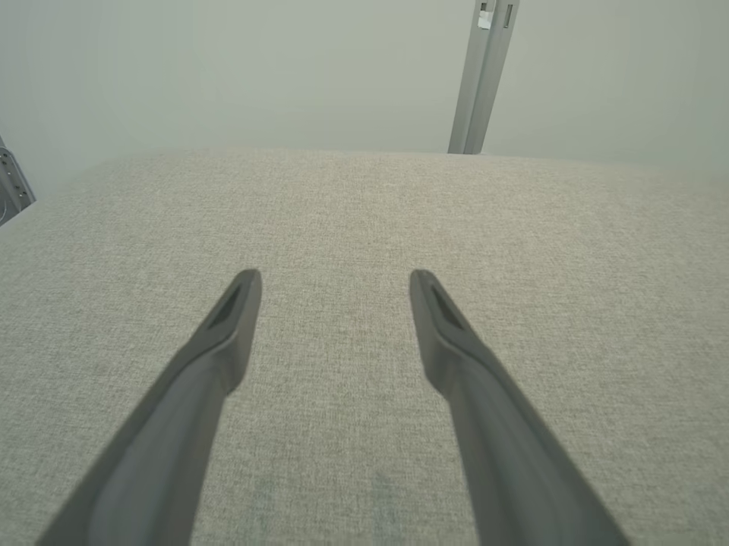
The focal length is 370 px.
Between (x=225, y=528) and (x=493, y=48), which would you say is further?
(x=493, y=48)

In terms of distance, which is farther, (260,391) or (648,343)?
(648,343)

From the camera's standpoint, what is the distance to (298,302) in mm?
230

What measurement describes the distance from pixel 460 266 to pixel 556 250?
7.6 cm

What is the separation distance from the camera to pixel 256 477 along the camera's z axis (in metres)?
0.159

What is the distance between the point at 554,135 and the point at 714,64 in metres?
0.274

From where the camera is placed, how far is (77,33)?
23.10 inches

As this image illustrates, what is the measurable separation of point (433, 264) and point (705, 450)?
0.163 meters

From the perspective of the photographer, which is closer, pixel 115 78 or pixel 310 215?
pixel 310 215

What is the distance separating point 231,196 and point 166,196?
63 mm

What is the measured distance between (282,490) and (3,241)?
0.319 m

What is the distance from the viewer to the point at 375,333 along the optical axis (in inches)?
8.49

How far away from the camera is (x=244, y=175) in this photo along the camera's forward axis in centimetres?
36.5

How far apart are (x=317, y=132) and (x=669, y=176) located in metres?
0.548

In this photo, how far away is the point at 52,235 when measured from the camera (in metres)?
0.279

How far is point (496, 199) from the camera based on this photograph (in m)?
0.339

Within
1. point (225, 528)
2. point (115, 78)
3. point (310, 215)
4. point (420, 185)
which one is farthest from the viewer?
point (115, 78)

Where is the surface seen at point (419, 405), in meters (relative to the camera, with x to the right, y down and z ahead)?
(0.027, 0.065, 0.187)

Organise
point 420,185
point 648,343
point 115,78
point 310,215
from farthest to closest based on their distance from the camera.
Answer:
1. point 115,78
2. point 420,185
3. point 310,215
4. point 648,343

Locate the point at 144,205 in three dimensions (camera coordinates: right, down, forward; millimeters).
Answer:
(-196, -61, 312)

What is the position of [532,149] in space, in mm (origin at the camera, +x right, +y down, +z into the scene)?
(336, -249, 764)

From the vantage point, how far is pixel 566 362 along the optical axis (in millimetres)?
210

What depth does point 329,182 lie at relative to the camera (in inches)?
13.88
